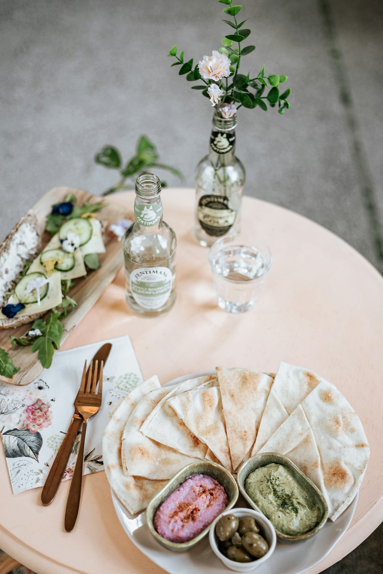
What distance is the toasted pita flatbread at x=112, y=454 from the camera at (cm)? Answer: 69.2 cm
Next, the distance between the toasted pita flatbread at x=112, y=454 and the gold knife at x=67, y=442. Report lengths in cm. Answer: 5.8 cm
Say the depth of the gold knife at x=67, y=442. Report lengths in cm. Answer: 72.6 cm
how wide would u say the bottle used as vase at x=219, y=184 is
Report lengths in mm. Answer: 55 mm
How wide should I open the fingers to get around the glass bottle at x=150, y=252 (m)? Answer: 0.055 m
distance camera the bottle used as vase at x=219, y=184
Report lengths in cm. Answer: 88.0 cm
